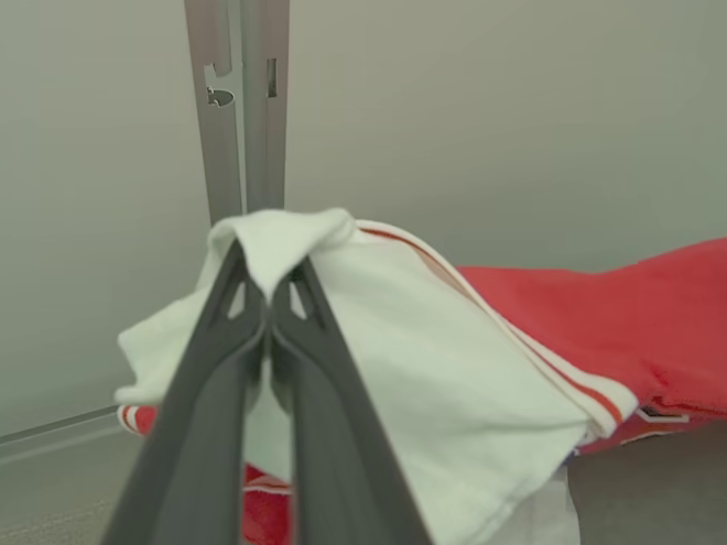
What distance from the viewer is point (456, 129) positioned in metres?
0.535

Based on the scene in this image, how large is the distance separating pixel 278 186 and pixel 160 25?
0.190 m

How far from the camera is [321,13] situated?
15.65 inches

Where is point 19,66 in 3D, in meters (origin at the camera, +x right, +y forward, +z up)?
(-0.244, 0.332, 0.148)

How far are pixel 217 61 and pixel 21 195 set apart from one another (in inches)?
8.00

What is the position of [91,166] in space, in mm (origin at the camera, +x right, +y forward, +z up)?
(-226, 411, 89)

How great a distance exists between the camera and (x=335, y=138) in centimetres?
49.0

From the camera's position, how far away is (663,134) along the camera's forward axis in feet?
2.153

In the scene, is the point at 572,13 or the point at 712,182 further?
the point at 712,182

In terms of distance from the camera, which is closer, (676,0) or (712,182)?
(676,0)

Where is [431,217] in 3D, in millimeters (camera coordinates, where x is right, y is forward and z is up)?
(73, 616, 63)

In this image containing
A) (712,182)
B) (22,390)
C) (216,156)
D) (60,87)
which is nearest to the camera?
(60,87)

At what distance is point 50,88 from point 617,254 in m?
0.736

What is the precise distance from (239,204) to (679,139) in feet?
1.670

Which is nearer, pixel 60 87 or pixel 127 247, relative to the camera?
pixel 60 87

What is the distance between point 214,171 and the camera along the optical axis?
464 mm

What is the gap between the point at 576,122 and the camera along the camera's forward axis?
58.9cm

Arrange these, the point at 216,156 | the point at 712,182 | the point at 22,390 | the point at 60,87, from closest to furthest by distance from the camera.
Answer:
1. the point at 60,87
2. the point at 216,156
3. the point at 22,390
4. the point at 712,182

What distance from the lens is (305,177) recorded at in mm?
511

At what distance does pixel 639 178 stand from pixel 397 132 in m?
0.345

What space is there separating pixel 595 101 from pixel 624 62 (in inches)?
1.71

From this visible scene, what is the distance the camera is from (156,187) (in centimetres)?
45.2

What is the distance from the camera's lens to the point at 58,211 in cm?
42.9
